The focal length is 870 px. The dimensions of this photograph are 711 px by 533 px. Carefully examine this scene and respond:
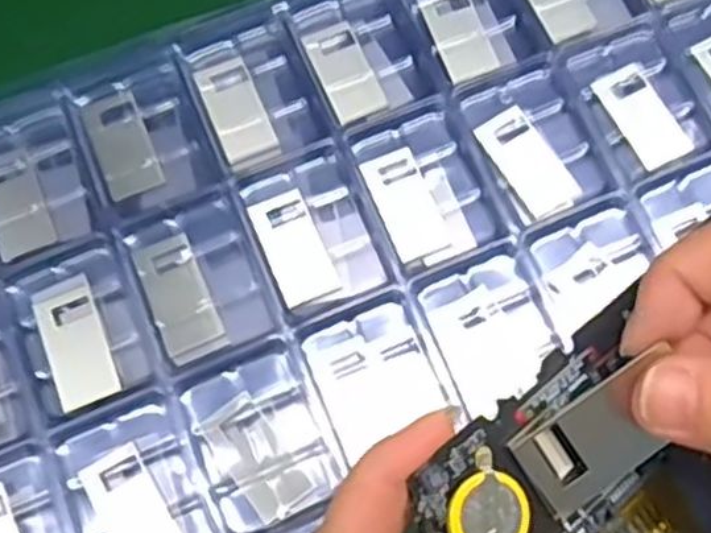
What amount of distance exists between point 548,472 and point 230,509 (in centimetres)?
14.4

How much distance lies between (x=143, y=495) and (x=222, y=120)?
14.7cm

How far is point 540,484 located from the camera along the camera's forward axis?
20.2cm

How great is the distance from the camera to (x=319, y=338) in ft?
1.064

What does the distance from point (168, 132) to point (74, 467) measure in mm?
135

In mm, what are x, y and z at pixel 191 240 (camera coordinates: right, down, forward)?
(-63, -10, 343)

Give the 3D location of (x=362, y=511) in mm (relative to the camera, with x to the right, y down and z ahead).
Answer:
(2, 53, 189)

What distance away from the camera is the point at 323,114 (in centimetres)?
34.4

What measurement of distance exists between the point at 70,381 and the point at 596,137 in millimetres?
220

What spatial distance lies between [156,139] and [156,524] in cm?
15.0

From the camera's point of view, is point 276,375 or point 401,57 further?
point 401,57

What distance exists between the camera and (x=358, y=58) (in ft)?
1.175

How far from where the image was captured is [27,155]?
35.8cm

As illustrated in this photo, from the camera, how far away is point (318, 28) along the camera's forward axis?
0.364 m

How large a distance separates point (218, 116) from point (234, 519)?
156 millimetres

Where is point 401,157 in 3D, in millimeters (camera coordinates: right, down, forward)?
(18, -43, 344)

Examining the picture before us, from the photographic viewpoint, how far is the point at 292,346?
1.054ft

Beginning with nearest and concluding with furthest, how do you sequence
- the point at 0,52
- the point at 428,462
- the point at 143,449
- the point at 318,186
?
the point at 428,462, the point at 143,449, the point at 318,186, the point at 0,52

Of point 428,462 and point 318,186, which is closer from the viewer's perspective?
point 428,462

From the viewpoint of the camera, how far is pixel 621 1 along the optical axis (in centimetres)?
36.8

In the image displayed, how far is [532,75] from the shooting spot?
1.146 ft

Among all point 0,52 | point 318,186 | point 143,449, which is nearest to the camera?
point 143,449
